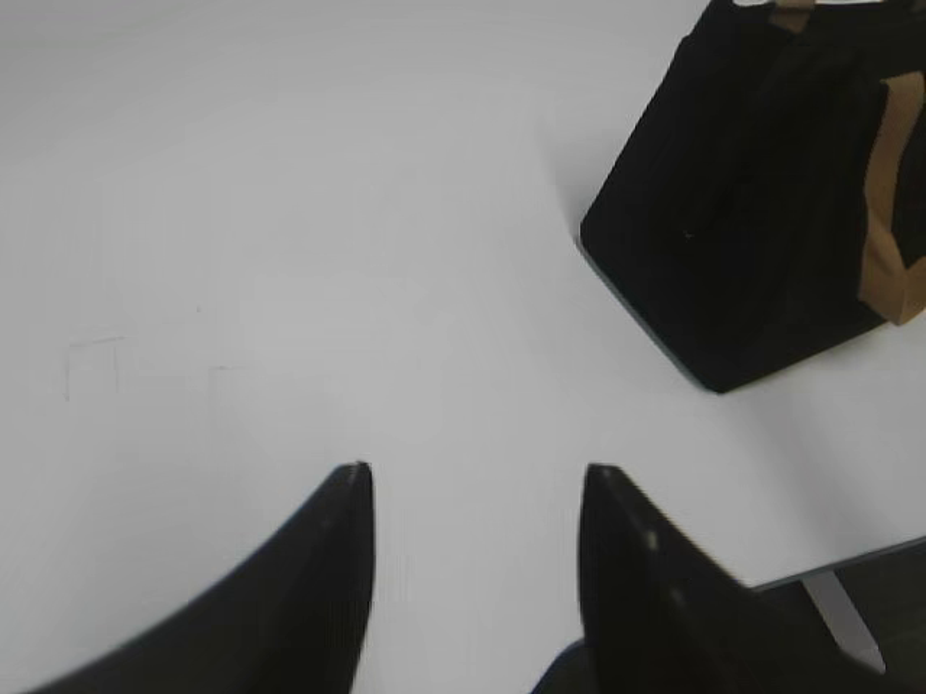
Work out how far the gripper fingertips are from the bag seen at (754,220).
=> 276 millimeters
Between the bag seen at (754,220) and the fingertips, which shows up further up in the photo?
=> the bag seen at (754,220)
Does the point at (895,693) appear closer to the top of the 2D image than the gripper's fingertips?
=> no
